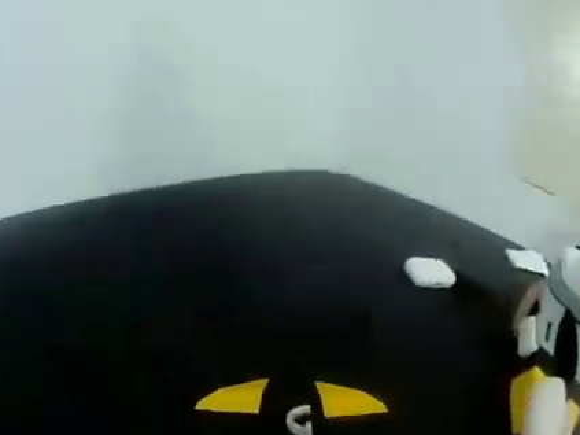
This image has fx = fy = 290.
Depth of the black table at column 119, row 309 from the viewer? 0.184 metres.
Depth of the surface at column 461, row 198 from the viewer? 0.625 metres.
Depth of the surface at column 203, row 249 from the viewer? 0.293 metres.
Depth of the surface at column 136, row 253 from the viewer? 0.263 metres.
